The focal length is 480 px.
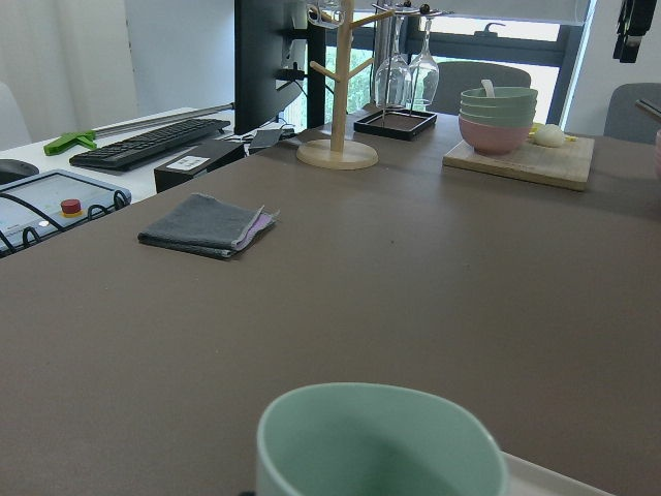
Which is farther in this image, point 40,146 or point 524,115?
point 40,146

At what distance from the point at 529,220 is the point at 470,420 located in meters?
0.556

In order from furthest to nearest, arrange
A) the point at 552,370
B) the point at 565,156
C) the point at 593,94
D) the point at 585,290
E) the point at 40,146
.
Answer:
the point at 593,94 → the point at 40,146 → the point at 565,156 → the point at 585,290 → the point at 552,370

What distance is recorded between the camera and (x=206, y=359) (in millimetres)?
380

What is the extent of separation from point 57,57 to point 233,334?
2107 mm

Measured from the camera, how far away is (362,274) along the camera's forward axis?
510 millimetres

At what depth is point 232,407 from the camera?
33.7cm

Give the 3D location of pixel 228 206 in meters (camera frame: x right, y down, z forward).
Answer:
(-0.133, -0.058, 0.627)

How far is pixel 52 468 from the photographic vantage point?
288mm

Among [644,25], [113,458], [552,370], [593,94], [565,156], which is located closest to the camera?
[113,458]

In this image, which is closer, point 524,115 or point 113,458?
point 113,458

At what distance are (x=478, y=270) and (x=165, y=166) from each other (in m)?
0.603

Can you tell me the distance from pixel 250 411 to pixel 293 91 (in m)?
0.931

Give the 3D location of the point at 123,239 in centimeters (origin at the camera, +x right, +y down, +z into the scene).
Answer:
(-23.8, -1.3, 55.1)

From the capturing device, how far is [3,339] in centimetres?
38.8

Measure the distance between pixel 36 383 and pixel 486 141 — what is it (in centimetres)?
75.9

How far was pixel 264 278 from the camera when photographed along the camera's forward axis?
19.36 inches

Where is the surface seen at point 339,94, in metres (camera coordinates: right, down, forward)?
(0.014, -0.264, 0.811)

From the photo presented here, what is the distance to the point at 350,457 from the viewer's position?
0.576 ft

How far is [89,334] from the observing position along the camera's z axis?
15.76 inches

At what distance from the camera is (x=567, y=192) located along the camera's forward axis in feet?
2.514

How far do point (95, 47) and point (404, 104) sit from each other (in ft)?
4.911

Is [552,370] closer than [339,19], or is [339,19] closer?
[552,370]
